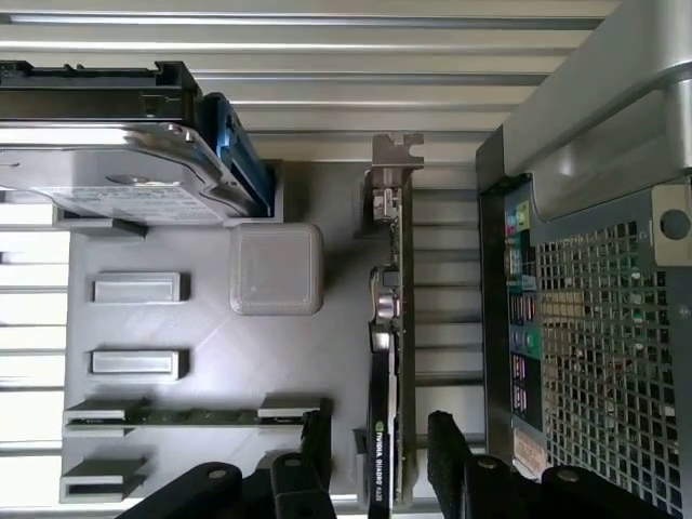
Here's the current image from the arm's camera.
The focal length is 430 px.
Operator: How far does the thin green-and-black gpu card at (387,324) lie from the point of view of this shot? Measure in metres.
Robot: 0.197 metres
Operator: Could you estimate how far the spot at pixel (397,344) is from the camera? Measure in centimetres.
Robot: 19.4 centimetres
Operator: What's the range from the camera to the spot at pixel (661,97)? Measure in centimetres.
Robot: 12.8 centimetres
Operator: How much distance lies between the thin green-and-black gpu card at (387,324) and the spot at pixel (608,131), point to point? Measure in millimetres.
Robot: 119 millimetres
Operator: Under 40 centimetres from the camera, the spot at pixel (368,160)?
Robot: yes
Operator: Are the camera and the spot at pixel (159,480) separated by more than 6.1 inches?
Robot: yes
